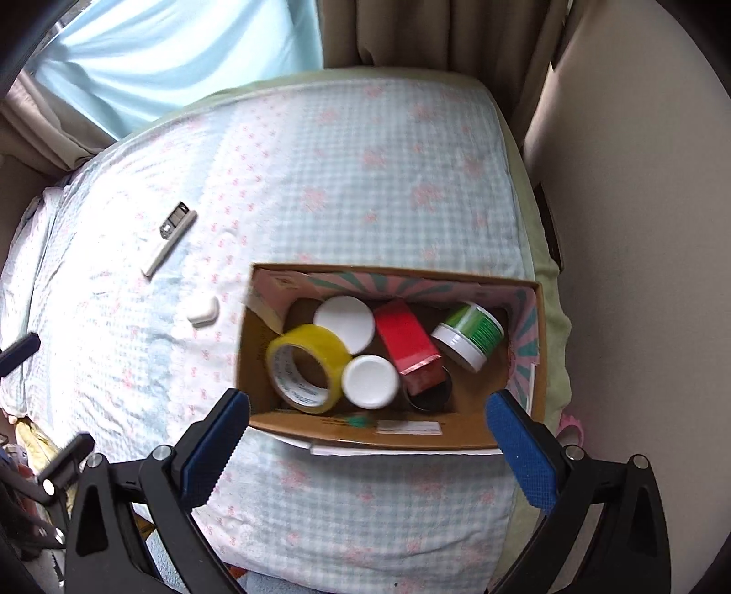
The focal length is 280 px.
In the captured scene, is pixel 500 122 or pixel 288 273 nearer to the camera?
pixel 288 273

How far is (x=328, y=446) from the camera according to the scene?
0.247m

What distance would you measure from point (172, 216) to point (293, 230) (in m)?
0.264

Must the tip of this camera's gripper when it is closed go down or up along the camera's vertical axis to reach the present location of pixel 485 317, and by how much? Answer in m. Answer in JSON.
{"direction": "up", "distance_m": 0.032}

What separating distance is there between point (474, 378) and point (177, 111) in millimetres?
958

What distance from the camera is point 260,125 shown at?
453mm

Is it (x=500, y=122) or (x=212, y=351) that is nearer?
(x=212, y=351)

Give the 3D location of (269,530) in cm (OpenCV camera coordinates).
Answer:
(-14.1, 31.7, 30.0)

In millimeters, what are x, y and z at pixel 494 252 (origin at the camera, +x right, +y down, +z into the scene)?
(179, -84, 359)

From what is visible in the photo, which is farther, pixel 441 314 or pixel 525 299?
pixel 441 314

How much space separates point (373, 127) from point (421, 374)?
0.426 metres

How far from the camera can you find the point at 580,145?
0.374 m

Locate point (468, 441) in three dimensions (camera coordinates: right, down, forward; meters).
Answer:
(0.097, 0.122, 0.235)

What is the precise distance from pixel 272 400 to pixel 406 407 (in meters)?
0.162

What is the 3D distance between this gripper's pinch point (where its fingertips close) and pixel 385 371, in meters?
0.116

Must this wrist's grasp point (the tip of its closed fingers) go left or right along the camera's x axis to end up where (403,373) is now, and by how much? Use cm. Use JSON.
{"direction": "right", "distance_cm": 3.3}

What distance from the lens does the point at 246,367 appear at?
0.277 m

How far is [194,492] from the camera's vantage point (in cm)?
5.9

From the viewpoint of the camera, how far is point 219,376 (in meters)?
0.364

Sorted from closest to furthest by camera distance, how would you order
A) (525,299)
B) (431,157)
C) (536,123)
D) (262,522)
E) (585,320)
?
1. (525,299)
2. (262,522)
3. (431,157)
4. (585,320)
5. (536,123)

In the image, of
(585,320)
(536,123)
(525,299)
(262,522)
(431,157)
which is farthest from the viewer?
(536,123)

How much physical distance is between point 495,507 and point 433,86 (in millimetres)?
760

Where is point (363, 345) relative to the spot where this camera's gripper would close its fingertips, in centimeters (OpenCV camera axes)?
(-0.4, 0.0, 18.3)

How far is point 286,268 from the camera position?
286mm

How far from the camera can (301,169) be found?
41.7 cm

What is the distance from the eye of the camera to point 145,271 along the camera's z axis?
39.5 cm

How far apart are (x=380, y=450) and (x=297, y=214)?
13.32 inches
